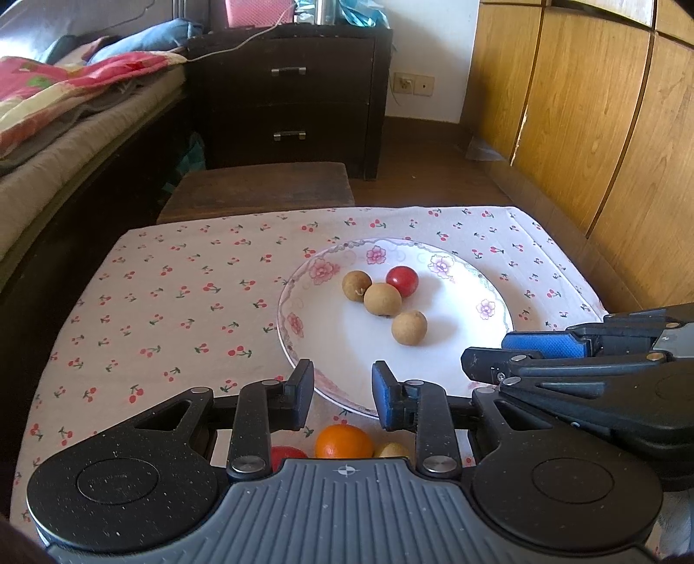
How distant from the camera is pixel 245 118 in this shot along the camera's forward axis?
779 mm

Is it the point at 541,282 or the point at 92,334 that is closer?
the point at 92,334

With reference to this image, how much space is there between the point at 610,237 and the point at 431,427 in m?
0.803

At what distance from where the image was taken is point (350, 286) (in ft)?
0.878

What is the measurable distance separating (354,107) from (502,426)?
0.926 metres

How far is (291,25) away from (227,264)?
0.708m

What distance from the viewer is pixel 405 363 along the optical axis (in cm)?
23.8

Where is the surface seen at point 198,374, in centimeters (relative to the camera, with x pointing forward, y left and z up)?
(22.4, 11.2, -6.1)

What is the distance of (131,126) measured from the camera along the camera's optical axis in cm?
43.8

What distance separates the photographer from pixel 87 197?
12.79 inches

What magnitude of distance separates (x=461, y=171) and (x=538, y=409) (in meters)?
1.210

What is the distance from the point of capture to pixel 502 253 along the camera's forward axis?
1.142 ft

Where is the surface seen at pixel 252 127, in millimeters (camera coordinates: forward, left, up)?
(800, 263, 467)

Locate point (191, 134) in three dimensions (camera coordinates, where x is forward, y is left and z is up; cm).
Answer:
(73.3, 41.8, 43.3)

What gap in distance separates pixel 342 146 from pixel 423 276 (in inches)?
28.87

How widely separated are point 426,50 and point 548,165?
68.5cm

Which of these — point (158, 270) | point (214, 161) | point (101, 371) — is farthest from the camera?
point (214, 161)

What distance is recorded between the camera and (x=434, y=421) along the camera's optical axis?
0.261 ft

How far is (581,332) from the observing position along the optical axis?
0.135 metres

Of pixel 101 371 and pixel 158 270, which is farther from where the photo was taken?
pixel 158 270

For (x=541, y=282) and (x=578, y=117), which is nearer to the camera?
(x=541, y=282)

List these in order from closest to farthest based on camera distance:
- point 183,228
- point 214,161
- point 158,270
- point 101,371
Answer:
point 101,371 < point 158,270 < point 183,228 < point 214,161

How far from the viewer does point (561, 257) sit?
1.136 ft
